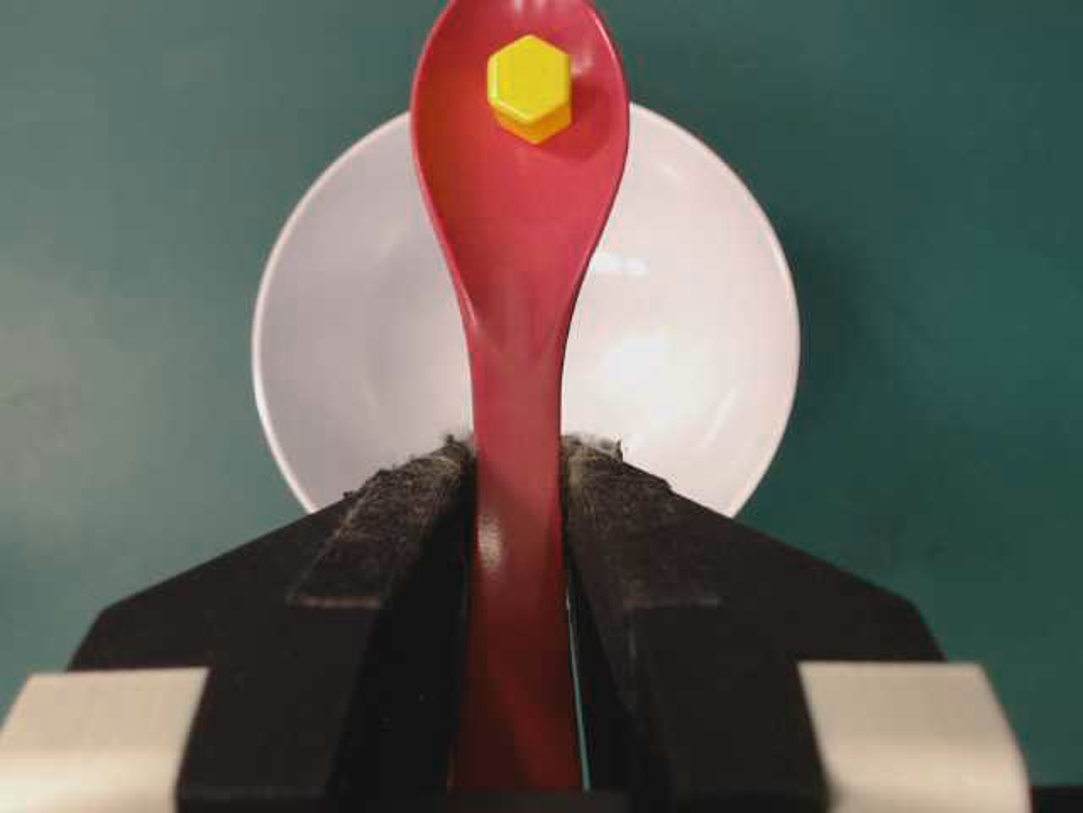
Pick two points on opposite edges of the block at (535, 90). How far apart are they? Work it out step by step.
True size ~ 1.2 cm
Endpoints: (488, 90), (571, 90)
Apparent size = 571 - 488 = 83 px
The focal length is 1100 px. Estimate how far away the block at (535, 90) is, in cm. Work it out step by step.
Distance from the camera = focal length * true size / apparent size = 1100 * 1.2 / 83 = 15.9 cm
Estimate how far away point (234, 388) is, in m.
0.377
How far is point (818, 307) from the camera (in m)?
0.377
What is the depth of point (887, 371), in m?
0.371
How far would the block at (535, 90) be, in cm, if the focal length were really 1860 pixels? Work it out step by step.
Distance from the camera = focal length * true size / apparent size = 1860 * 1.2 / 83 = 26.9 cm
